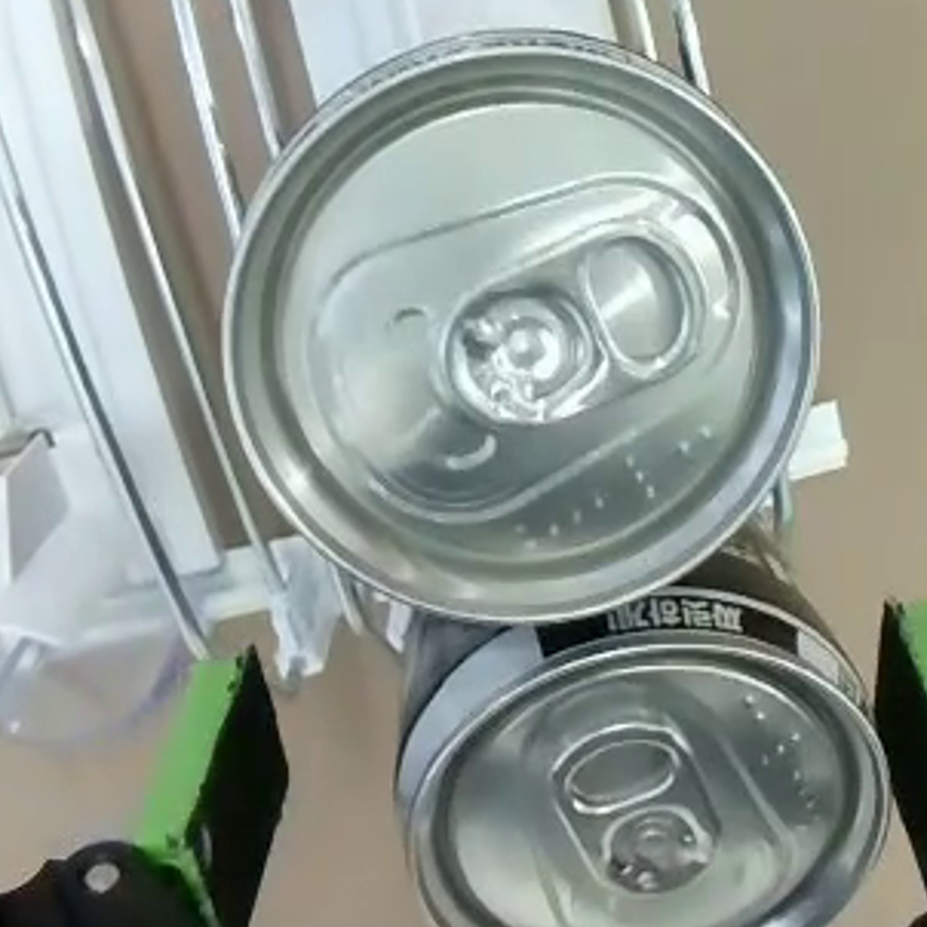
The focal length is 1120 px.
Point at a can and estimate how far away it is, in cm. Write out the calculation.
Position in the image: (520, 299)
Endpoints: (225, 326), (818, 326)
Span in pixels = 818 - 225 = 593 px
Physical span ≈ 5.4 cm
Distance from the camera = focal length * physical span / span in pixels = 1120 * 5.4 / 593 = 10.2 cm
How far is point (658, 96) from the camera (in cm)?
9.9
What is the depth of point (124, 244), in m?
0.237
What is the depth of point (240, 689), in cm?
12.9
